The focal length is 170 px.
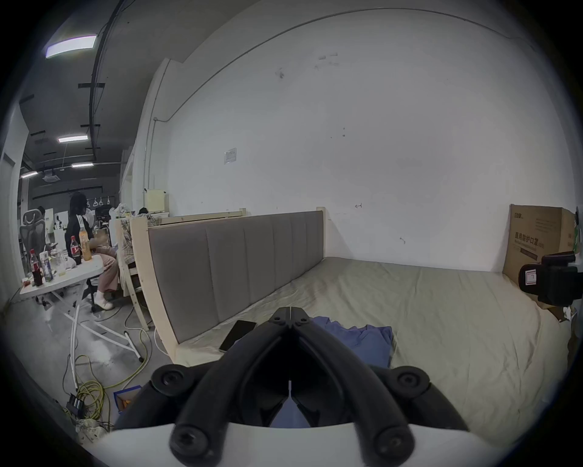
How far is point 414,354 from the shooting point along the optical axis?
12.49 inches

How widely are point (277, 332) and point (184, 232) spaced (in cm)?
44.2

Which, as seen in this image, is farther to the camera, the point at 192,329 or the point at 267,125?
the point at 267,125

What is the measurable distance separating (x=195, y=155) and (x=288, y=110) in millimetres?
1678

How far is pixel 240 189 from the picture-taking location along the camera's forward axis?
176.9 centimetres

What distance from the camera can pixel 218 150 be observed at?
74.59 inches

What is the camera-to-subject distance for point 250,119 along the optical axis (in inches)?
62.03

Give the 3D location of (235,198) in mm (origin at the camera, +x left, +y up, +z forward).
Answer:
(625, 392, 1829)

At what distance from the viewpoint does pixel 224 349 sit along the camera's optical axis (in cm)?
38.3

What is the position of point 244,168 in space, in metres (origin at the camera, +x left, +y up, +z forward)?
(0.497, 0.689, 1.695)

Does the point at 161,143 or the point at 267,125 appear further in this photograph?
the point at 161,143

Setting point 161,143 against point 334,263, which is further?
point 161,143

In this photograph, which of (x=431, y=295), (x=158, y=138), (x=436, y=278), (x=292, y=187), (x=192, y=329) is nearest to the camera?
(x=192, y=329)

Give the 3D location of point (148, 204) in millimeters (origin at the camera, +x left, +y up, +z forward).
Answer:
(2828, 593, 2596)

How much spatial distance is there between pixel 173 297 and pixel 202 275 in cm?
11.3

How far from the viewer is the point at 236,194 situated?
1.813 meters

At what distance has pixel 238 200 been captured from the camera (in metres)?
1.804

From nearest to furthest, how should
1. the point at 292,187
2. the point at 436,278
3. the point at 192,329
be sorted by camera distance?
the point at 192,329 → the point at 436,278 → the point at 292,187

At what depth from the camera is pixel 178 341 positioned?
1.231ft

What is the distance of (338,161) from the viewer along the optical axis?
47.41 inches

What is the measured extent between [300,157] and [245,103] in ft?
3.611

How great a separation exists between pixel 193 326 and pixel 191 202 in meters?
2.444

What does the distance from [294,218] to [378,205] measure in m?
0.646
